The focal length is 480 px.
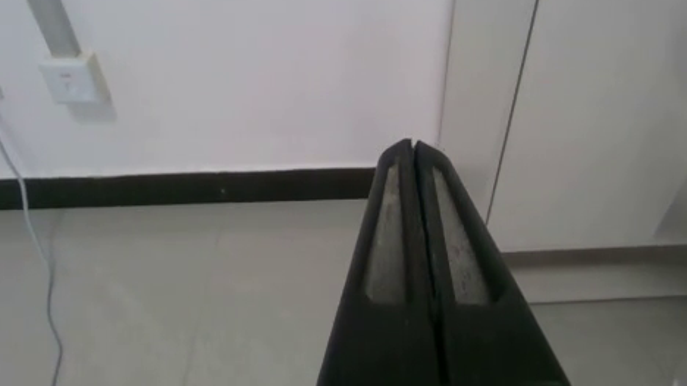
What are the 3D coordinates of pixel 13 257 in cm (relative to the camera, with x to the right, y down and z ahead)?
(-51.1, 10.0, 77.8)

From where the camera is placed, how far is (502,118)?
1.549 feet

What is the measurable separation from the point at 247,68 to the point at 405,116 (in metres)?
0.25

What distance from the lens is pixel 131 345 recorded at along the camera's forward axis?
0.68 meters

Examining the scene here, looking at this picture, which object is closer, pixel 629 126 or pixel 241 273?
pixel 629 126

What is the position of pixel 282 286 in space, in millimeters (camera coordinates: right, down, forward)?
(-90, 139, 728)

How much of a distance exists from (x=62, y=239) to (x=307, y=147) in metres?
0.42

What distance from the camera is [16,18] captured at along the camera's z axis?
0.64 metres

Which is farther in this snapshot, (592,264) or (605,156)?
(592,264)

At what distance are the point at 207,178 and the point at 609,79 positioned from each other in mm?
602

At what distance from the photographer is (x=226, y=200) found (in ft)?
2.69

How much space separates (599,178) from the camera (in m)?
0.53

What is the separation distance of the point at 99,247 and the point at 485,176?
610 mm

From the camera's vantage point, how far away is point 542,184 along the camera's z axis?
525 mm

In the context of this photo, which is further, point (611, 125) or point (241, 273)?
point (241, 273)

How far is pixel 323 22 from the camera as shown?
0.65 meters

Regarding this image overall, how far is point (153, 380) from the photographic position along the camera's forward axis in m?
0.64

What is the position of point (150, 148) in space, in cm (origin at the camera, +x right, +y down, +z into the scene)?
(-30.2, -7.0, 77.1)

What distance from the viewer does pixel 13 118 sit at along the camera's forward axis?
0.73 metres

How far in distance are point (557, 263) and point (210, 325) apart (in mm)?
518

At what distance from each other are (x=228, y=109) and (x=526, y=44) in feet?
1.53
